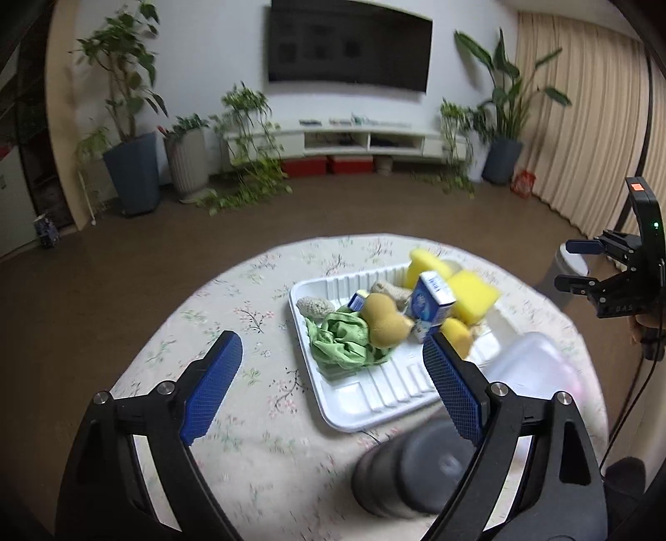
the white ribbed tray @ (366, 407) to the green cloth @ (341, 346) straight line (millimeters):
74
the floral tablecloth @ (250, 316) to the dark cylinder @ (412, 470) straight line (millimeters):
266
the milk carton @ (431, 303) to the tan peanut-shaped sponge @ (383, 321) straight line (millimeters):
68
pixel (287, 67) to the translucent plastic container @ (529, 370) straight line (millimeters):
2026
